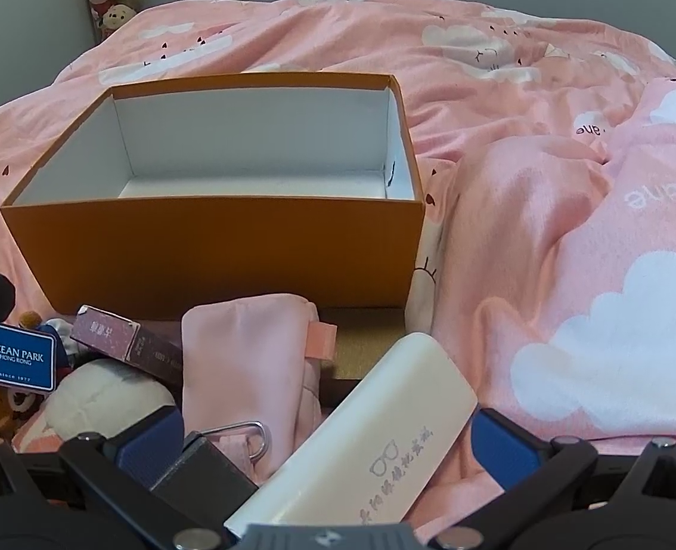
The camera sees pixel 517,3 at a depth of 1679 mm.
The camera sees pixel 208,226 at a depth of 261 mm.
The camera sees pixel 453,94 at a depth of 550 mm.
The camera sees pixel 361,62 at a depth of 555 mm.
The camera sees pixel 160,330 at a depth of 324 mm.
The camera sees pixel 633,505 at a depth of 55 mm.
